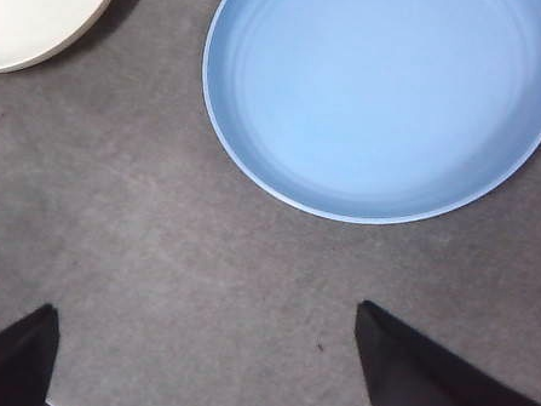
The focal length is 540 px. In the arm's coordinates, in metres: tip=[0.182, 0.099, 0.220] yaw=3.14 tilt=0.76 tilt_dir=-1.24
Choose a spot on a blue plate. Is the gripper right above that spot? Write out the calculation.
Blue plate: pixel (387, 59)
Going straight down, the gripper lands at: (310, 358)
Gap right in the picture ~ 0.058 m
Gap up in the picture ~ 0.176 m
Picture right, in the arm's axes = (cos(yaw), sin(yaw)) = (cos(3.14), sin(3.14)) = (-1.000, 0.002)
Picture up, in the arm's axes = (-sin(yaw), cos(yaw)) = (-0.002, -1.000)
Move = gap right * picture right + gap up * picture up = 0.058 * (-1.000, 0.002) + 0.176 * (-0.002, -1.000) = (-0.058, -0.176) m
Goal = tip + move = (0.182, 0.099) + (-0.058, -0.176) = (0.124, -0.077) m
Distance to move = sqrt((-0.058)**2 + (-0.176)**2) = 0.185 m
Lined up (within 0.02 m)? 0.185 >= 0.02, so no
